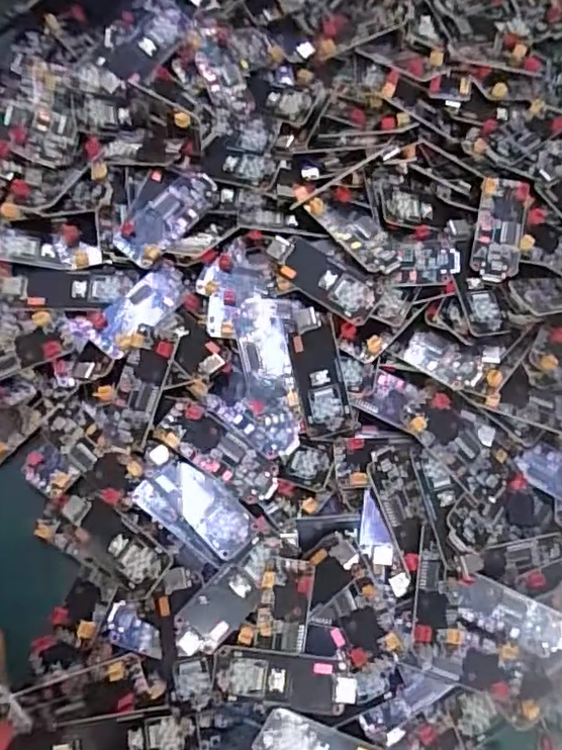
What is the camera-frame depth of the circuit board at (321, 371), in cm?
25.0
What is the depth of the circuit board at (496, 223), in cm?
26.1
